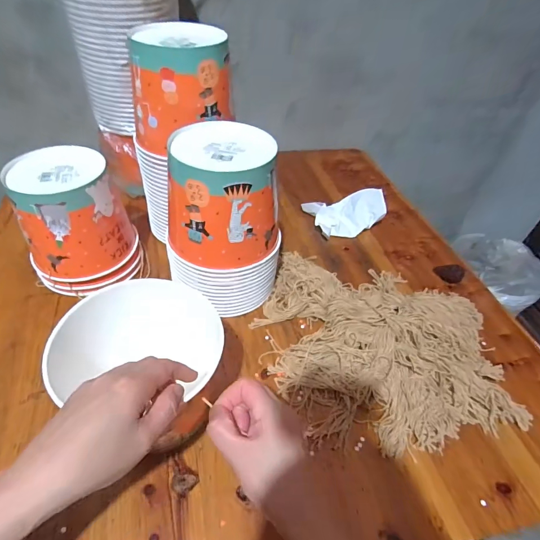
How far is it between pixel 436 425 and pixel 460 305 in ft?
0.649

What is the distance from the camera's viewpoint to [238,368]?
46.3 centimetres

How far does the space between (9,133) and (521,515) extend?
1.096m

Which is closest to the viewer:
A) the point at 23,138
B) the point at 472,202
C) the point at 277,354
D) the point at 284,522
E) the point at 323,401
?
the point at 284,522

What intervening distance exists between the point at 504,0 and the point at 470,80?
0.166m

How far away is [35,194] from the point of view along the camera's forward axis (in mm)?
429

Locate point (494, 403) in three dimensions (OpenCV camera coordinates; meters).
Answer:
(0.286, 0.173, 0.443)

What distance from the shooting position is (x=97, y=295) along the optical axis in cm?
36.2

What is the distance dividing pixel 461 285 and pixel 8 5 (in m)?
0.959

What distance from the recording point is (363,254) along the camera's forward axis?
25.98 inches

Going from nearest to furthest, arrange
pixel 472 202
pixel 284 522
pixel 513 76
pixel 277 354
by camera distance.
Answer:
pixel 284 522
pixel 277 354
pixel 513 76
pixel 472 202

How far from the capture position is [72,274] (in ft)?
1.619

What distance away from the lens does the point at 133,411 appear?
231 mm

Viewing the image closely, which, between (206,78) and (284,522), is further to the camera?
(206,78)

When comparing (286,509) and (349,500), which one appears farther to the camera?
(349,500)

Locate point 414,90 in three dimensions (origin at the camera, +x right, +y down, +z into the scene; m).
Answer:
(0.343, -0.425, 0.895)

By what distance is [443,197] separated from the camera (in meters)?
1.295

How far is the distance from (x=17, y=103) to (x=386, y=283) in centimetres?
84.1

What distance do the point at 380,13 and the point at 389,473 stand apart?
0.886m

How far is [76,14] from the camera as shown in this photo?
533mm

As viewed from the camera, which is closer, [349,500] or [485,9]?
[349,500]

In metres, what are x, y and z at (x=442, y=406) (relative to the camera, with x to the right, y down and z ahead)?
(0.218, 0.175, 0.436)

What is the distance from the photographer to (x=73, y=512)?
32.5cm
